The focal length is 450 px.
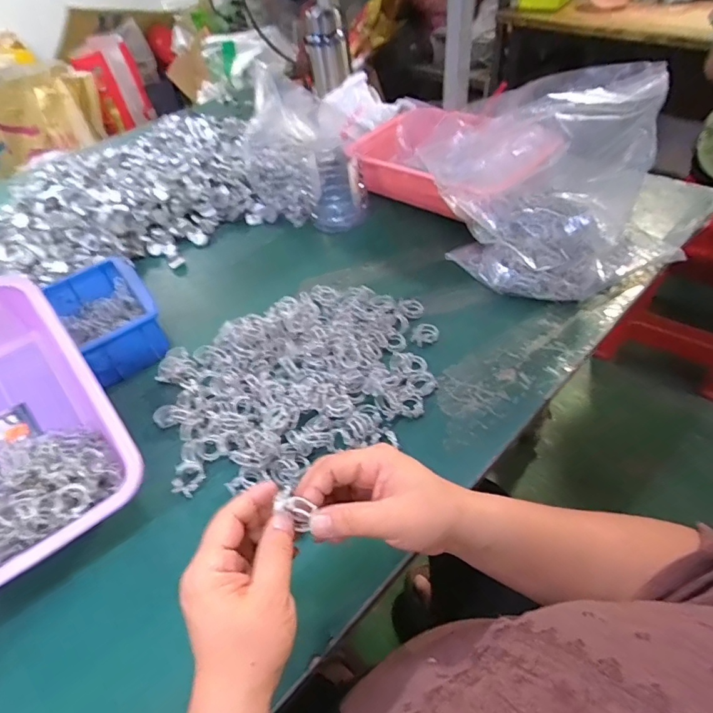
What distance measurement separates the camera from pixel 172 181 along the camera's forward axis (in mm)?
787

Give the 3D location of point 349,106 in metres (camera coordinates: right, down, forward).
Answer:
(-0.012, -0.445, 0.803)

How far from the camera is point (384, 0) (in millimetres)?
1787

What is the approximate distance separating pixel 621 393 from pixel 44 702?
1324mm

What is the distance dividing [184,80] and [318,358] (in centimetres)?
254.8

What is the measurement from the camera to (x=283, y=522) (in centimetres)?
29.5

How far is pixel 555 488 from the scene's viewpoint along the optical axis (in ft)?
3.849

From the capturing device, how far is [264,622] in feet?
0.841

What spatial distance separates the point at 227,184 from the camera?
79.6cm

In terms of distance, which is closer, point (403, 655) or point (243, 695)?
point (243, 695)

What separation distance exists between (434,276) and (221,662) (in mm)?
500

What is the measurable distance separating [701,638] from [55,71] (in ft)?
8.918

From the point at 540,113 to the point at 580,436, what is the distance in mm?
931

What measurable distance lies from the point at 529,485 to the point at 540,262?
79.2 centimetres

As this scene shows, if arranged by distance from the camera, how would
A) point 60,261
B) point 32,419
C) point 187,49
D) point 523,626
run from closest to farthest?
point 523,626 < point 32,419 < point 60,261 < point 187,49

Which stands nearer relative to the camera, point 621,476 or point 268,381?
point 268,381

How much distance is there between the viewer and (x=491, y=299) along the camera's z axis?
0.581 metres

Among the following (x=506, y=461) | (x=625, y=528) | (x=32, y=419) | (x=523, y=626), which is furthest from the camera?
(x=506, y=461)

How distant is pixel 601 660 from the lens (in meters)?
0.214

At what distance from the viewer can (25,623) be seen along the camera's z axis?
1.262 feet

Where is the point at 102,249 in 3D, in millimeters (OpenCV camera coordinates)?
(-396, -167, 706)

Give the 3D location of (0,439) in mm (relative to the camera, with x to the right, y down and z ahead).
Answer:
(-356, 84, 452)

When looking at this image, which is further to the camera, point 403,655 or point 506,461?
point 506,461
